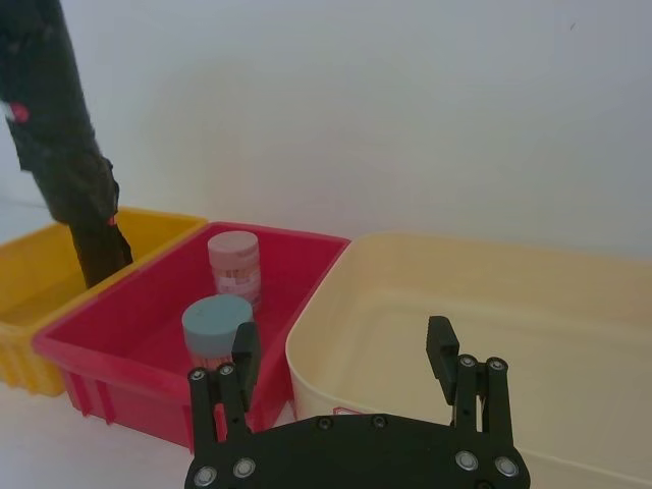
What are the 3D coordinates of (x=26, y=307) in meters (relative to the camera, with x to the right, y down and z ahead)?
(-0.331, 0.069, 0.436)

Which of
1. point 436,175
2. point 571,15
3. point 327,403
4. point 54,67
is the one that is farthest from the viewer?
point 436,175

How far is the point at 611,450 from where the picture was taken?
287mm

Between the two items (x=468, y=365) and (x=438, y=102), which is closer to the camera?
(x=468, y=365)

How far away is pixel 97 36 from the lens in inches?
21.02

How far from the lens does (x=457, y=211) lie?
0.46m

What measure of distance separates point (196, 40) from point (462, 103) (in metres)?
0.33

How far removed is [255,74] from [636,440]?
504mm

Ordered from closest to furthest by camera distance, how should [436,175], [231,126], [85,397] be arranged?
1. [85,397]
2. [436,175]
3. [231,126]

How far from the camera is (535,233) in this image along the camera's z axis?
0.44 metres

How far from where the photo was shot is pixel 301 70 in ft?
1.49

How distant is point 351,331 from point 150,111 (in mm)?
421

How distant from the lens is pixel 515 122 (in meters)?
0.40

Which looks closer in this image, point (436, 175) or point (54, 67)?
point (54, 67)

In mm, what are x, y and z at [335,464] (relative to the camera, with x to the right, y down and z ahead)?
(2, 56, 102)

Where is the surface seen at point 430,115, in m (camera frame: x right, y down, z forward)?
(0.109, -0.137, 0.424)

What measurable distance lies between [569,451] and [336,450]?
0.879ft

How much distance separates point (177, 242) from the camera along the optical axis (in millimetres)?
424

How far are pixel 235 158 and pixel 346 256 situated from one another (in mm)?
248

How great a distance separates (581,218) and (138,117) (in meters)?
0.58

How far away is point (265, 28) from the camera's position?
0.45 m

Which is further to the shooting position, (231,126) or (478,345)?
(231,126)

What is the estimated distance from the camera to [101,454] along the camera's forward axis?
0.28 metres
